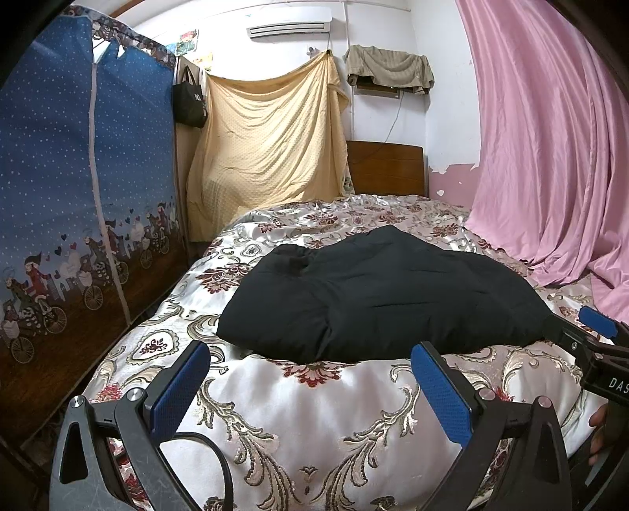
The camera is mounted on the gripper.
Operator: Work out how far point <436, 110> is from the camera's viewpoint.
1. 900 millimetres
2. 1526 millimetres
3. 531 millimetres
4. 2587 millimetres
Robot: 2
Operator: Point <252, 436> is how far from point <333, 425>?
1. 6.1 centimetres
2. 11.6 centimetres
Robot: 1
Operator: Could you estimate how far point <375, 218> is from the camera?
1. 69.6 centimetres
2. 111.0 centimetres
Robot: 2
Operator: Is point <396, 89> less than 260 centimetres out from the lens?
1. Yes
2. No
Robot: 1
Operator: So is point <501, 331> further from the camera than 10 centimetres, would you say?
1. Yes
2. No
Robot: 1
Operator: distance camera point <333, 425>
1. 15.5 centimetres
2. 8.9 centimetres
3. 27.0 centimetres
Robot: 1
